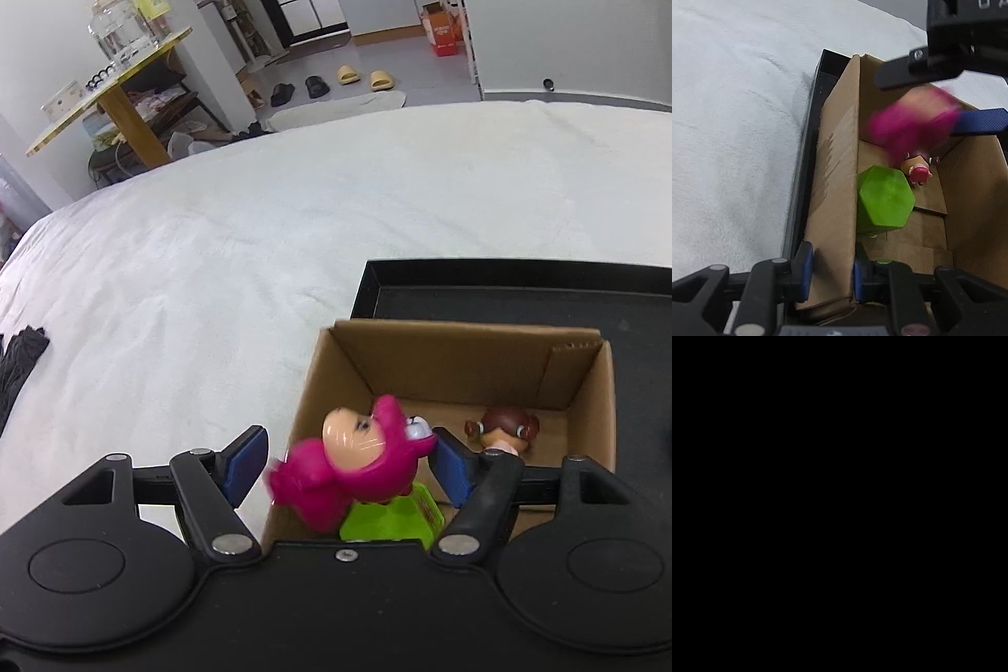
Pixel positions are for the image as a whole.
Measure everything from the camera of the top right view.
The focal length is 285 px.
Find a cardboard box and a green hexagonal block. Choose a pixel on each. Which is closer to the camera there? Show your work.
Cardboard box: at (837, 171), depth ≈ 17.5 cm
Green hexagonal block: at (884, 199), depth ≈ 20.4 cm
Compare the depths: 17.5 < 20.4
Closer: cardboard box
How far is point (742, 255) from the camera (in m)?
0.200
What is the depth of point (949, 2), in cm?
8.1
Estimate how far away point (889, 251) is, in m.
0.237
